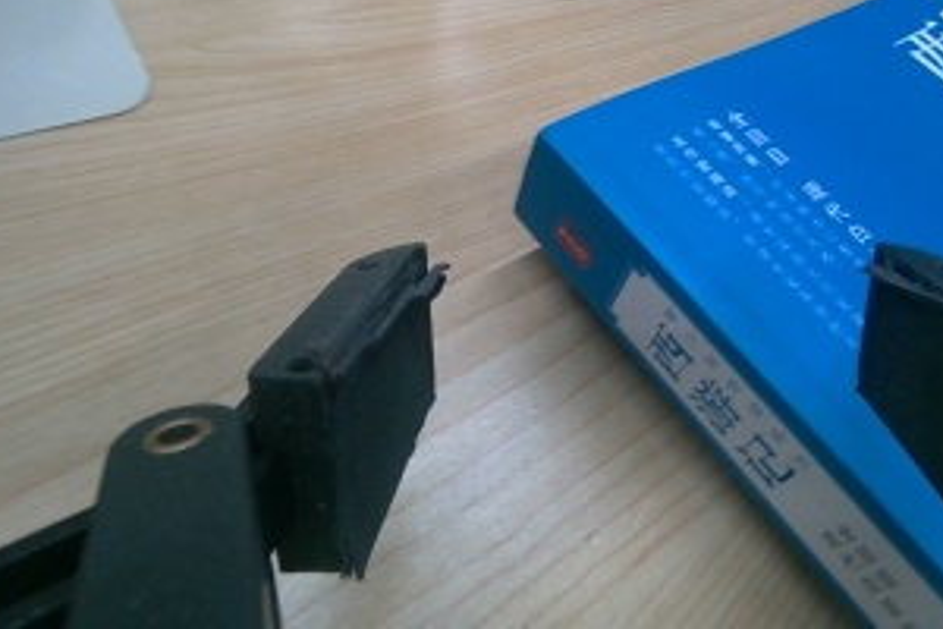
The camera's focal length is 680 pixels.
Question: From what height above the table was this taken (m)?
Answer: around 0.140 meters

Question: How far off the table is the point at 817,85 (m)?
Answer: around 0.045 meters

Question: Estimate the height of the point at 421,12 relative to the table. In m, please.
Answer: around 0.000 meters

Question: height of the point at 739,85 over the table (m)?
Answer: around 0.046 meters

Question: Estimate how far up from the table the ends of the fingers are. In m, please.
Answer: around 0.052 meters

